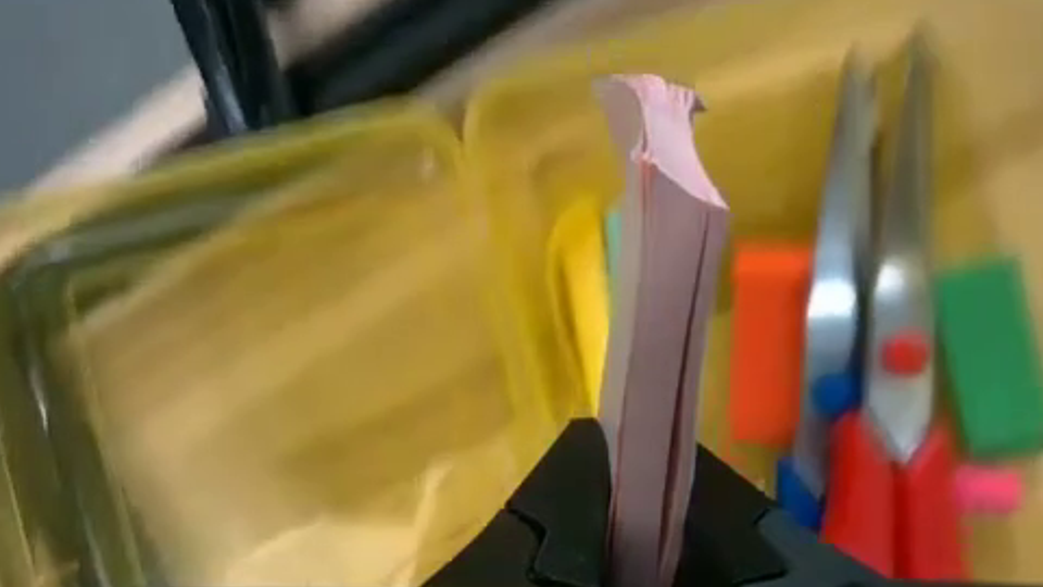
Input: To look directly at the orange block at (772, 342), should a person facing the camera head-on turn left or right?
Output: Left.
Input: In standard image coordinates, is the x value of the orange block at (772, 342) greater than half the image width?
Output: Yes.
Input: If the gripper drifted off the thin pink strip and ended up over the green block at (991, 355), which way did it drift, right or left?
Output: Right.
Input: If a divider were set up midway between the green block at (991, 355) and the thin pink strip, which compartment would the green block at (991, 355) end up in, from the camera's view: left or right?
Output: Right.
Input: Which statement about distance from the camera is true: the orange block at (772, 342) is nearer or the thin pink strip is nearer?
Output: The thin pink strip is nearer.
